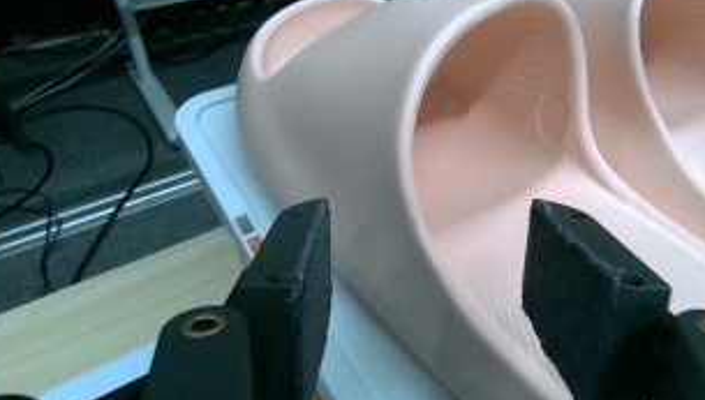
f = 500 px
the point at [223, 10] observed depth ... 83.3 in
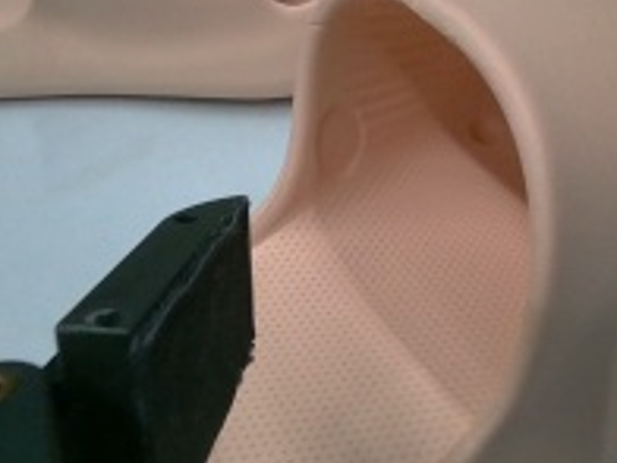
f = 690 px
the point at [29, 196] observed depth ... 10.3 in
